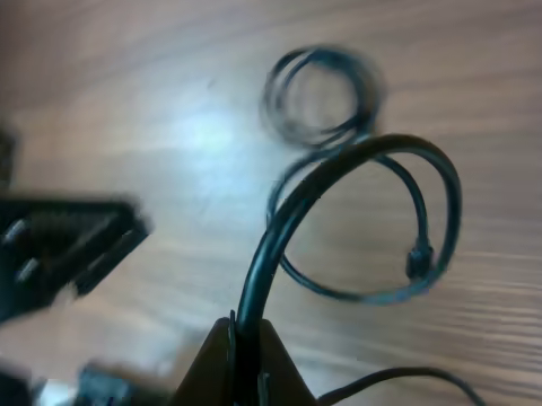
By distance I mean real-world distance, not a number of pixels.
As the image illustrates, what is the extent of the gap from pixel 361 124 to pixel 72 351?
59.2cm

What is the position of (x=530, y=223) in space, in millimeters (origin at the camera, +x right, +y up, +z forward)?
(238, -19, 353)

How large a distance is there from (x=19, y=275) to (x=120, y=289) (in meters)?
0.416

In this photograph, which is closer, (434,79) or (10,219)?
(10,219)

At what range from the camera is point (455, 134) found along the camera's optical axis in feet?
1.256

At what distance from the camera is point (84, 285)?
0.897ft

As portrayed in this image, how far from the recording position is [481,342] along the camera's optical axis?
1.191 feet

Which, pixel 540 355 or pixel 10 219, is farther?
pixel 540 355

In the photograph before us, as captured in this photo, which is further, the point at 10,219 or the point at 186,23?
the point at 186,23

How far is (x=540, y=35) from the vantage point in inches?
14.10

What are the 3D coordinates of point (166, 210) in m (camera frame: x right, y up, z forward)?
(-0.155, -0.011, 0.534)

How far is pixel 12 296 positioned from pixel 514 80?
0.440 meters

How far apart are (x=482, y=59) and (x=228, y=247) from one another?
35.2 cm

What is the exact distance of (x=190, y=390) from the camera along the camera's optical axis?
0.059m

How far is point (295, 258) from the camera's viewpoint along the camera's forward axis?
44.6 centimetres

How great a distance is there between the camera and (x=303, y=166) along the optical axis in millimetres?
449

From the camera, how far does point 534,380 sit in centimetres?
34.5

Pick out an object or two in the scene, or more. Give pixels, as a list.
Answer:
- held cable (277, 227)
